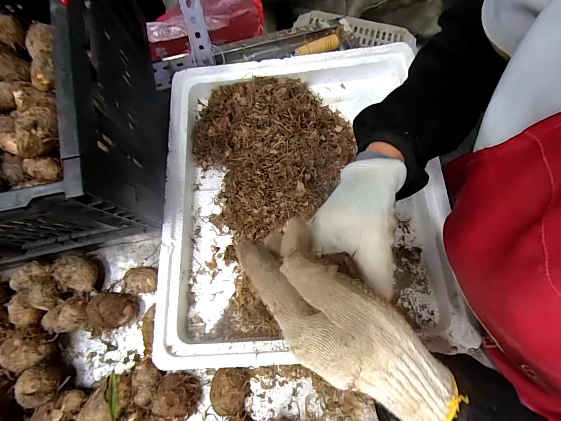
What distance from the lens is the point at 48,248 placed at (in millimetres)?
387

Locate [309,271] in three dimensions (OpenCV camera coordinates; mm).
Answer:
(20, 40, 190)

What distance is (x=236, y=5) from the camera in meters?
0.65

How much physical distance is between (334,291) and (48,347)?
38.9 centimetres

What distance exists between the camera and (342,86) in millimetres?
472

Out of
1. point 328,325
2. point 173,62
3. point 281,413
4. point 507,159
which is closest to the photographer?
point 328,325

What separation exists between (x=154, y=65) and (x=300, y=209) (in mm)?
381

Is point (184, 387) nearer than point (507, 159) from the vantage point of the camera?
No

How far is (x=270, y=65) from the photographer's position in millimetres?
449

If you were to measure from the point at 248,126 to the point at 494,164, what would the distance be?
11.95 inches

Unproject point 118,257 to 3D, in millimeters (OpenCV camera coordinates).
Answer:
(-244, 71, 429)

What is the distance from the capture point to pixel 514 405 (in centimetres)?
18.7

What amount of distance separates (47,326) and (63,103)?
0.29 m

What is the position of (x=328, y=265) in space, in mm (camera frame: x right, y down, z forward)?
(32, 37, 191)

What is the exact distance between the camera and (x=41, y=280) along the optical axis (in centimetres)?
39.3

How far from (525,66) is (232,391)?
1.330 feet

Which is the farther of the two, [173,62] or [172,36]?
[172,36]

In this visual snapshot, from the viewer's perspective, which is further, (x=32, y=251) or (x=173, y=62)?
(x=173, y=62)

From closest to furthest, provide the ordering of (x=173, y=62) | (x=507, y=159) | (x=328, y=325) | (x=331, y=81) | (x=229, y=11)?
(x=328, y=325) < (x=507, y=159) < (x=331, y=81) < (x=173, y=62) < (x=229, y=11)

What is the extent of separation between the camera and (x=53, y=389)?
340 millimetres

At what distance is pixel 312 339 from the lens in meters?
0.18

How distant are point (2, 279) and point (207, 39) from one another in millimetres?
487

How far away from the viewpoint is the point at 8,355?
1.117 feet
